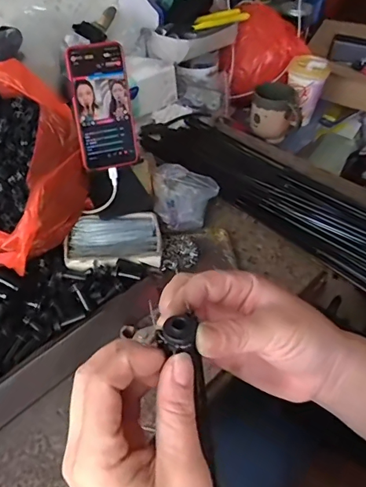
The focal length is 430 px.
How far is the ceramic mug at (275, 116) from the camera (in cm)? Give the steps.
Edges: (275, 82), (275, 144)
Real size across the line of sight ≈ 13.0 cm
Apparent size = 144 - 82 = 62 px
Depth = focal length * real size / apparent size = 430 * 13.0 / 62 = 90.2 cm
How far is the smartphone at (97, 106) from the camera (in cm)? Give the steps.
Edges: (91, 43), (113, 168)
Real size across the line of sight ≈ 17.0 cm
Apparent size = sqrt((113 - 91)^2 + (168 - 43)^2) = 127 px
Depth = focal length * real size / apparent size = 430 * 17.0 / 127 = 57.6 cm
